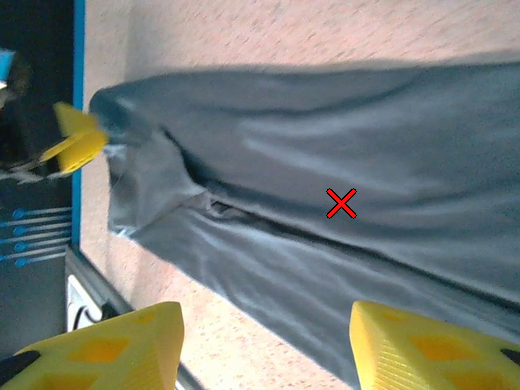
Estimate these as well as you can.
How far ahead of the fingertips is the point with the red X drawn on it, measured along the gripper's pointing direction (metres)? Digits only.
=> 0.151
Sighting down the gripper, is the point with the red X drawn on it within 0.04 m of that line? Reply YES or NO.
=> NO
